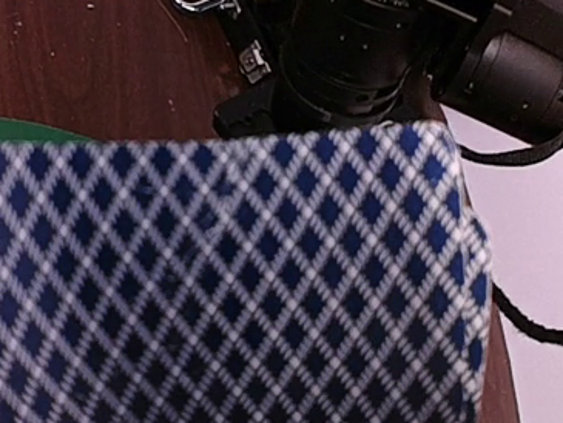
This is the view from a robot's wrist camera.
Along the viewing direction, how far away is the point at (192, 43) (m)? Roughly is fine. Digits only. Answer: 0.37
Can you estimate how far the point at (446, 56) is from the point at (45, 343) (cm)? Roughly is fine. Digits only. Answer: 19
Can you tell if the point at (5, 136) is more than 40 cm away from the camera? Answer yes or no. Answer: no
